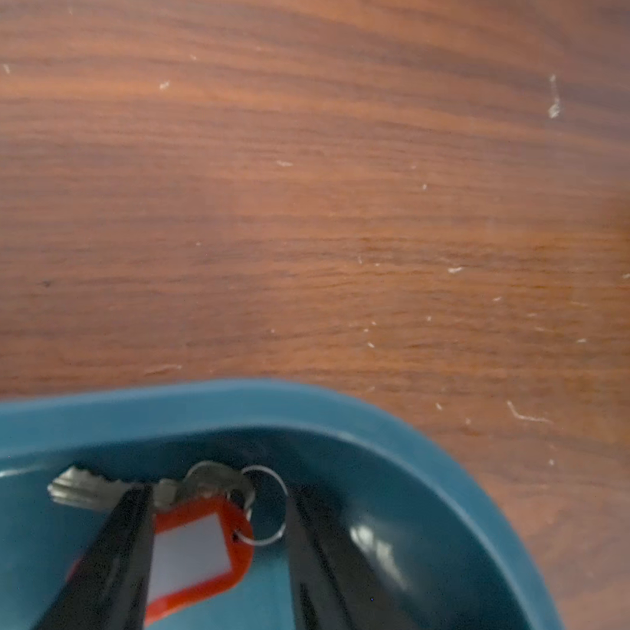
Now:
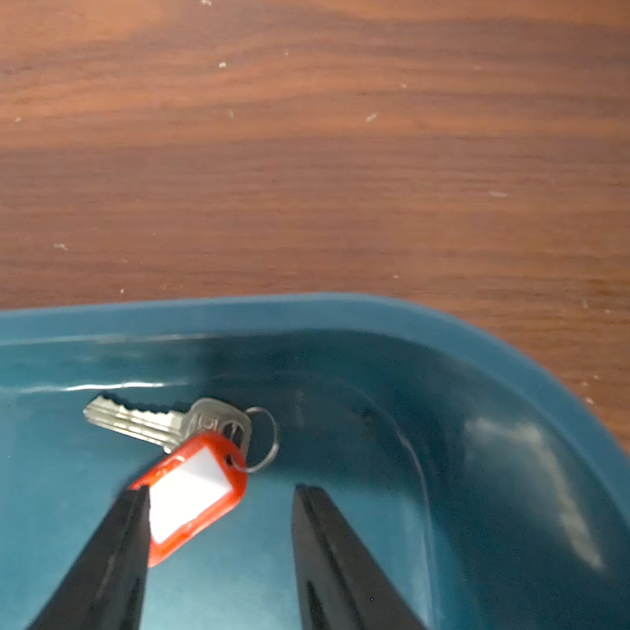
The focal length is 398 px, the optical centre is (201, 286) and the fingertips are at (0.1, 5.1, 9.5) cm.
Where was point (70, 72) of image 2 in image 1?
out of view
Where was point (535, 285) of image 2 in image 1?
[321, 245]
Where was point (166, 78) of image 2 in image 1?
out of view
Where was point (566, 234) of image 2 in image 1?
[340, 199]
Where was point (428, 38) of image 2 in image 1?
[213, 15]
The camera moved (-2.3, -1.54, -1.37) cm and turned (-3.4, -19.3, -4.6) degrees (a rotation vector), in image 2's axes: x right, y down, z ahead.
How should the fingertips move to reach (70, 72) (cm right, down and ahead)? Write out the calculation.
In image 1: out of view, so can't triangulate
Depth: about 15.8 cm
Right of the camera: about -5.2 cm
Down from the camera: about -8.0 cm
Offset = (right, down, depth) - fingertips = (-5.2, -8.0, 15.8) - (0.1, 5.1, 9.5) = (-5.3, -13.1, 6.3) cm
Between the fingers? no
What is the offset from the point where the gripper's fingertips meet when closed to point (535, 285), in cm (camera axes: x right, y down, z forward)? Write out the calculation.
In image 1: (321, 245)
Lens distortion: small
Without the rotation = (321, 245) rotated by (3.4, 19.3, 4.6) degrees = (498, 229)
Shift in y = 229 - 285 = -56 px
Pixels from centre = 229 - 286 = -57 px
Depth = (focal length * move down - pixels from centre * move ahead) / shift = (398 * (-1.54) - (-57) * (-1.37)) / (-56) = (-612.92 - 78.09) / (-56) = -691.01 / (-56) = 12.3 cm
Right of the camera = (x - centre x) * depth / focal length = (535 - 201) * 12.3 / 398 = 10.3 cm
Down from the camera = (y - centre y) * depth / focal length = (285 - 286) * 12.3 / 398 = 0.0 cm
Offset = (right, down, depth) - fingertips = (10.3, 0.0, 12.3) - (0.1, 5.1, 9.5) = (10.2, -5.1, 2.8) cm
Between the fingers? no
